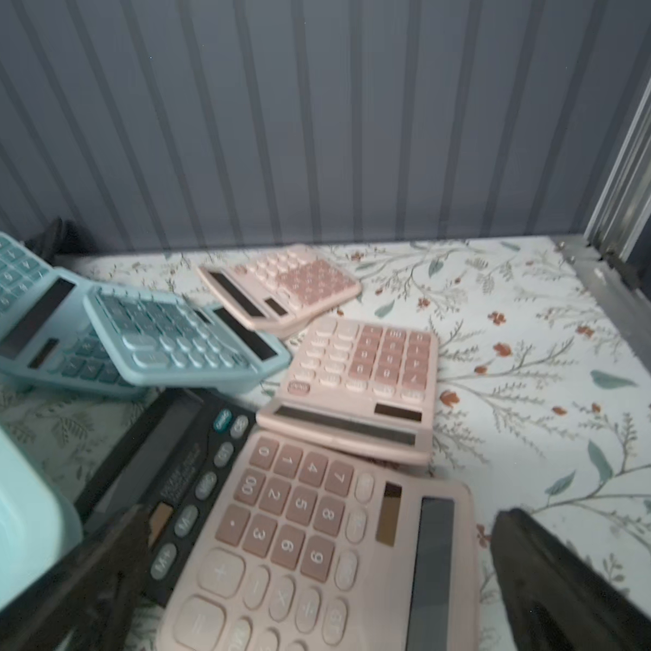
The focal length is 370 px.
Operator: If the column index for the pink calculator at x=298, y=523 were accidentally copied from the black calculator at x=179, y=451, would it be too small or too large, with columns numbered left to right?
Robot: Too small
Operator: If the black calculator at x=179, y=451 were pushed to the left in the image, would it end up nearer the photo's centre?
Robot: No
